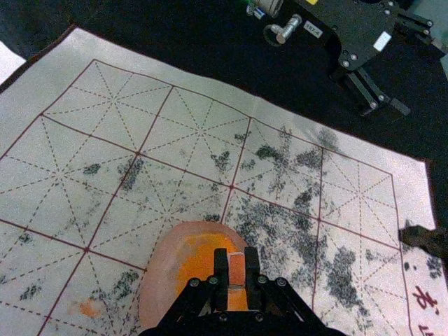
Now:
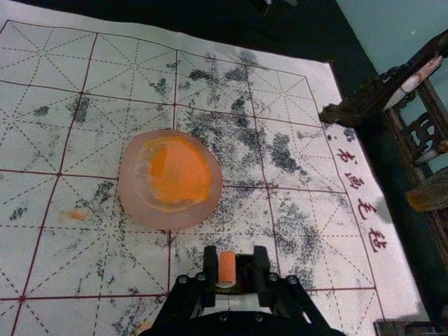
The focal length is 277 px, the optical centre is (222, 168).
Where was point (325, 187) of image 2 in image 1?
out of view
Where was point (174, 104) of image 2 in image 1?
[231, 186]
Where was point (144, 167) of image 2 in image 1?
[176, 268]
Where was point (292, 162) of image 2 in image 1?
[352, 293]
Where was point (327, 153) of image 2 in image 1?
[399, 289]
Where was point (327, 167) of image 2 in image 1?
[396, 310]
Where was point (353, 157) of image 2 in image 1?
[434, 302]
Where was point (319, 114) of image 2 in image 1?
[399, 230]
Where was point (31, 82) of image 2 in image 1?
[93, 132]
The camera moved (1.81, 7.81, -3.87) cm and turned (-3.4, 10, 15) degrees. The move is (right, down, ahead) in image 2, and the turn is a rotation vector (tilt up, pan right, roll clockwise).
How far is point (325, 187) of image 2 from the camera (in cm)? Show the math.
Same point in image 1: out of view, so can't triangulate
Estimated depth ≈ 31.1 cm
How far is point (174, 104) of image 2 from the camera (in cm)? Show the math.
Same point in image 1: (231, 186)
Lens distortion: small
Corrected for the turn = (231, 186) rotated by (3.4, -10, -15) degrees = (185, 173)
Shift in y = 173 - 104 = 69 px
Pixels from centre = 173 - 168 = 5 px
Depth = (focal length × move down - pixels from centre × move ahead) / shift = (277 × 7.81 - 5 × (-3.87)) / 69 = (2163.37 - (-19.35)) / 69 = 2182.72 / 69 = 31.6 cm
